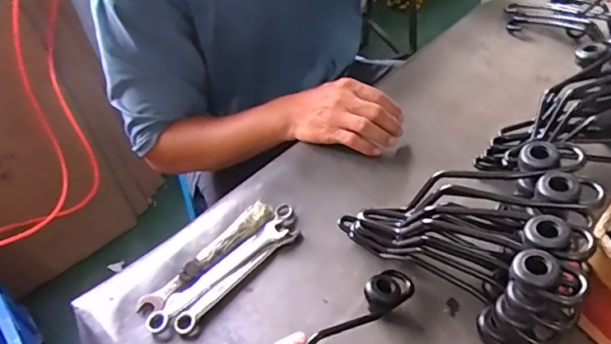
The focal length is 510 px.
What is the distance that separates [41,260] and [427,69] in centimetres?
128.8

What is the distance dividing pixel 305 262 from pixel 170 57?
36.5 cm

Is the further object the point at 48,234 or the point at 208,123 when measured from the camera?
the point at 48,234

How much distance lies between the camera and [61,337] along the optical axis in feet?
4.425

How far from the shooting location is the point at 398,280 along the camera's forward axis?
480 millimetres

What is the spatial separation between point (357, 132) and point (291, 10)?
0.879ft

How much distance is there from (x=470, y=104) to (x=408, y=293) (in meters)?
0.312

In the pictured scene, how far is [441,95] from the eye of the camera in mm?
686

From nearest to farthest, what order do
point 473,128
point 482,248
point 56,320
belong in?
point 482,248 < point 473,128 < point 56,320

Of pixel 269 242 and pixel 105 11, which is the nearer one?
pixel 269 242

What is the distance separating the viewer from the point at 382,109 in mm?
601

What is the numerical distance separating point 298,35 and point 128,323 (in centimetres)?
50.6

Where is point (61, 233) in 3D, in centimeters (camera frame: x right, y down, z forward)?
(-69.9, 17.6, 147.3)

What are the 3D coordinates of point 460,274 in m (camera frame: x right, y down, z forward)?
(0.142, 0.094, 0.470)

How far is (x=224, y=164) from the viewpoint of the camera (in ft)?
2.455

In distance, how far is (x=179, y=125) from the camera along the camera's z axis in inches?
27.56

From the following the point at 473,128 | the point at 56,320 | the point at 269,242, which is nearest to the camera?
the point at 269,242

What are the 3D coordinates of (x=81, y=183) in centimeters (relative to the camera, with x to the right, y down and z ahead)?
(-56.4, 3.0, 129.3)

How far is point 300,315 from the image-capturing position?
1.594ft

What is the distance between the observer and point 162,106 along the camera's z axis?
735 mm

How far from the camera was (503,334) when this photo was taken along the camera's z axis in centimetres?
42.8

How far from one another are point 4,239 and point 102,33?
2.274 ft

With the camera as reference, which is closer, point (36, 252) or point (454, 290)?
point (454, 290)
